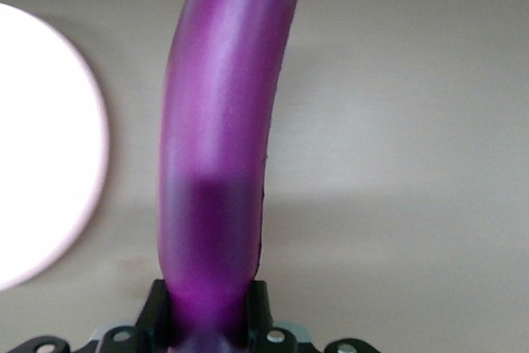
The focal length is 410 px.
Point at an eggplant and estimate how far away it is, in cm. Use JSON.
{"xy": [229, 40], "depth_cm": 10.9}
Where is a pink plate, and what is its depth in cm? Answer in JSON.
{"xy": [1, 127], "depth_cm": 28.9}
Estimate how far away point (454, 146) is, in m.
0.278
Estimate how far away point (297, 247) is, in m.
0.279
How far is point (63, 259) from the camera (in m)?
0.286
